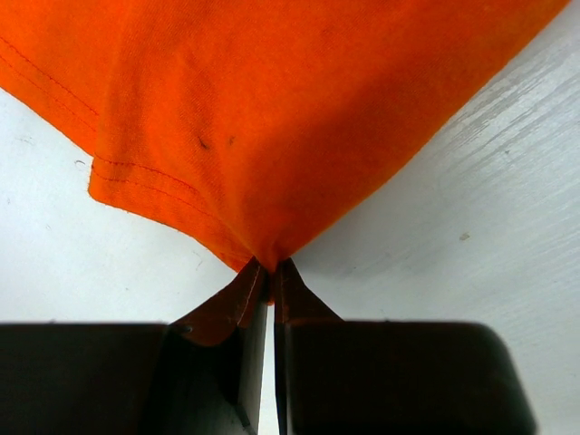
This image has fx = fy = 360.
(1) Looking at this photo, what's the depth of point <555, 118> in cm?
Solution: 9.6 cm.
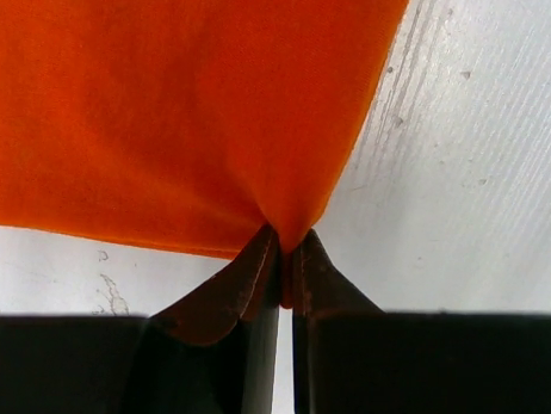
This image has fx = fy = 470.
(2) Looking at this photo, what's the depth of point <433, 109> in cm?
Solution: 14.5 cm.
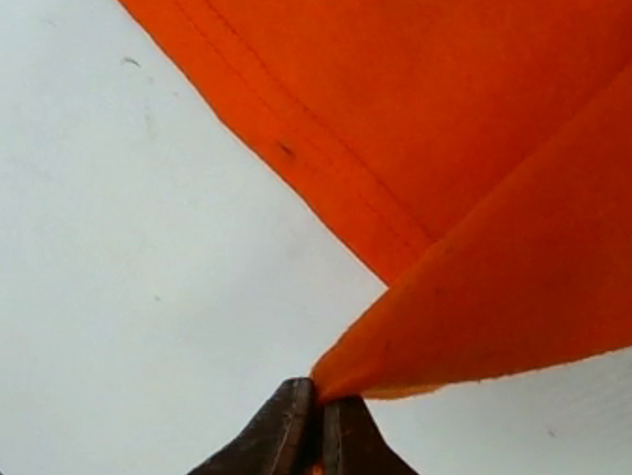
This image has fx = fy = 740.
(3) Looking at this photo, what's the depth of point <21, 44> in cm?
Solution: 22.2 cm.
